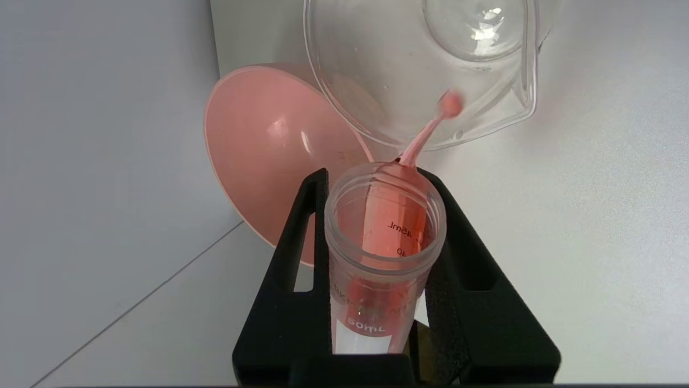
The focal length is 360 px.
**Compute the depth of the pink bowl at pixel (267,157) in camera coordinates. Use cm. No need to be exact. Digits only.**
30

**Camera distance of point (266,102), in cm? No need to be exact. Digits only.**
26

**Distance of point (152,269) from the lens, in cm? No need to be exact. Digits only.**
35

